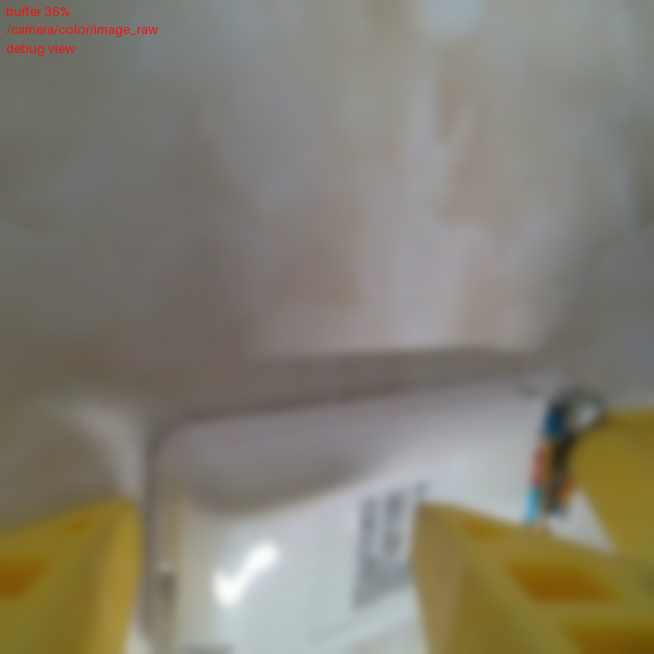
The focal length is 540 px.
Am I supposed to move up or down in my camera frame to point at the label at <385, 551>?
down
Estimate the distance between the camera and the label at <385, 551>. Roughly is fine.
around 11 centimeters
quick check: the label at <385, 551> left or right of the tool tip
right
